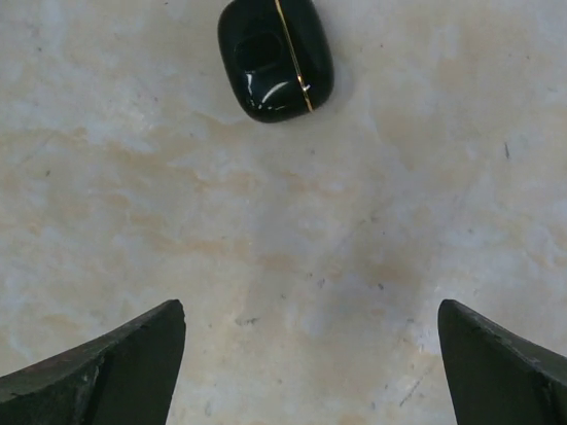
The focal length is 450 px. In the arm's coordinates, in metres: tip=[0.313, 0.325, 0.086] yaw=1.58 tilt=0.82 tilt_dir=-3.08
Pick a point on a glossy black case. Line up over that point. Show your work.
Glossy black case: pixel (260, 64)
Where the gripper would land: (321, 285)
Gap right in the picture ≈ -0.024 m
Gap up in the picture ≈ 0.095 m
Picture right, in the arm's axes = (cos(yaw), sin(yaw)) = (cos(1.58), sin(1.58)) = (-0.009, 1.000)
Picture up, in the arm's axes = (-sin(yaw), cos(yaw)) = (-1.000, -0.009)
Move = gap right * picture right + gap up * picture up = -0.024 * (-0.009, 1.000) + 0.095 * (-1.000, -0.009) = (-0.095, -0.025) m
New position = tip + move = (0.313, 0.325) + (-0.095, -0.025) = (0.218, 0.300) m
Length of the move = sqrt((-0.095)^2 + (-0.025)^2) = 0.098 m
Already lined up (within 0.02 m)? 0.098 >= 0.02, so no
